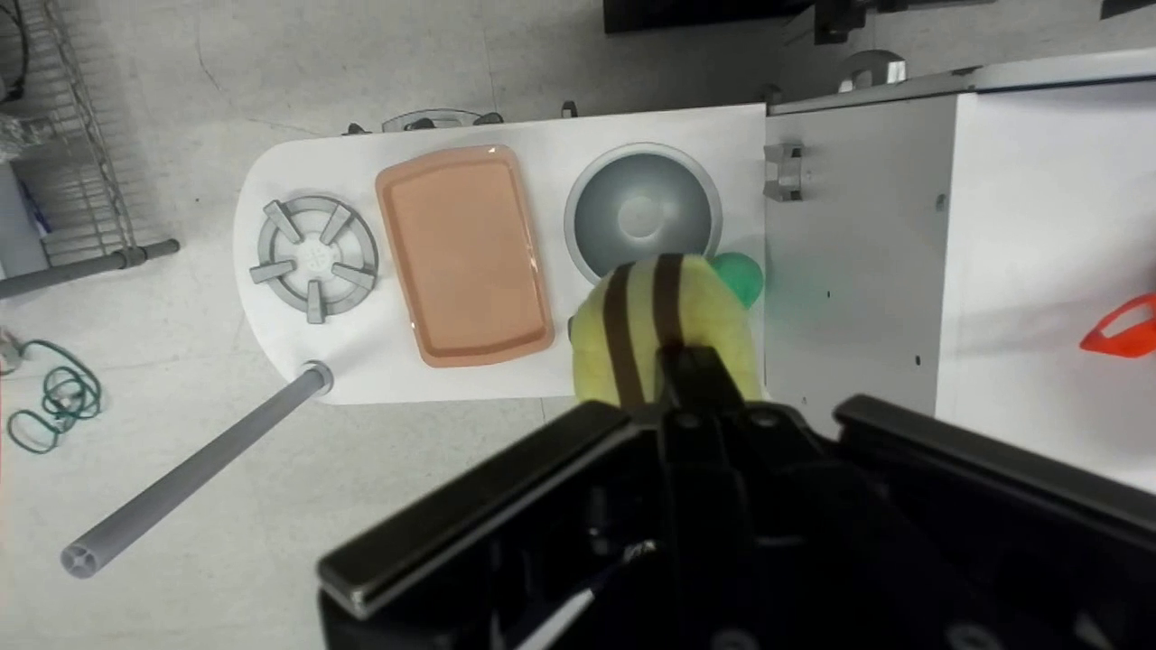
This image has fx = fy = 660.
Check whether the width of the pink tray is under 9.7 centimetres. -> No.
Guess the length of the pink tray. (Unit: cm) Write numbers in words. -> Twenty-three centimetres.
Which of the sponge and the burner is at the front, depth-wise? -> The sponge.
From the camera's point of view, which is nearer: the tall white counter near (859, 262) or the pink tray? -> The tall white counter.
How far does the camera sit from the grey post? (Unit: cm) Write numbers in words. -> Fifty-six centimetres.
